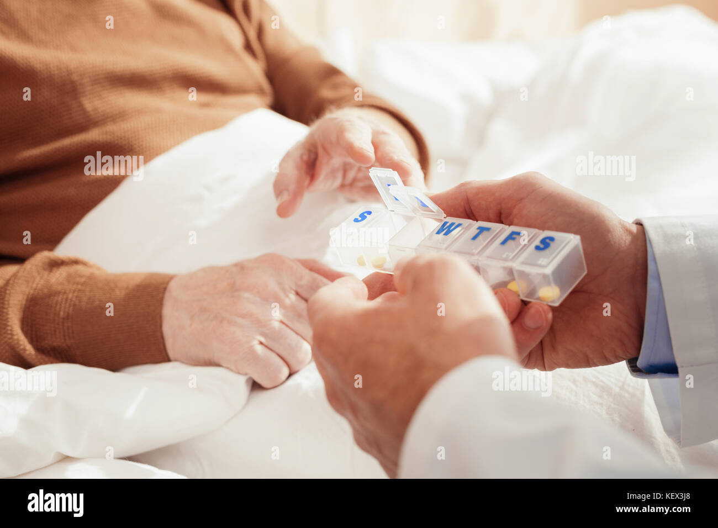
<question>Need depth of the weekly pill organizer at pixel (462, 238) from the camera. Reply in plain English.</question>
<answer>The weekly pill organizer at pixel (462, 238) has a depth from the camera of 44.8 cm.</answer>
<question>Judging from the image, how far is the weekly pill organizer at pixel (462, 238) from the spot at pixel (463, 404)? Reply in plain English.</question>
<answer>The straight-line distance between the weekly pill organizer at pixel (462, 238) and the spot at pixel (463, 404) is 14.6 cm.</answer>
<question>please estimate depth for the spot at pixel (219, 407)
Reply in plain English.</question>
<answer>Measured from the camera, the spot at pixel (219, 407) is 47.0 cm away.</answer>
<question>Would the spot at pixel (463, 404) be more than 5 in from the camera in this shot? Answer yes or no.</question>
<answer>Yes.</answer>
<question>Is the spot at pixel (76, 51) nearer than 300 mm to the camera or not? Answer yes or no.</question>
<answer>No.</answer>
